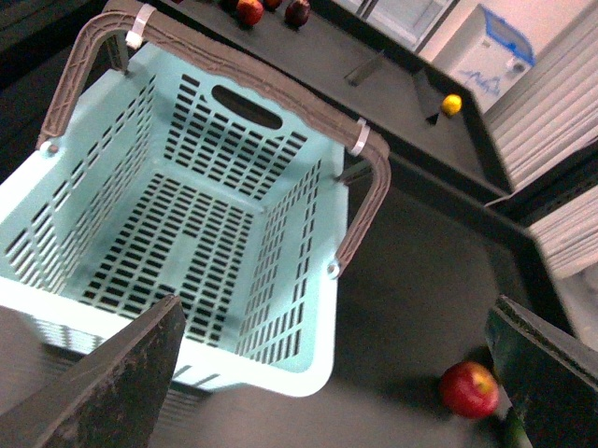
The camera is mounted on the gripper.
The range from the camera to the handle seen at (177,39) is 283 mm.
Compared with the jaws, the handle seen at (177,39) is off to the left.
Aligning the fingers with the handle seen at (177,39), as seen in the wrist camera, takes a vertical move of 53 mm up.
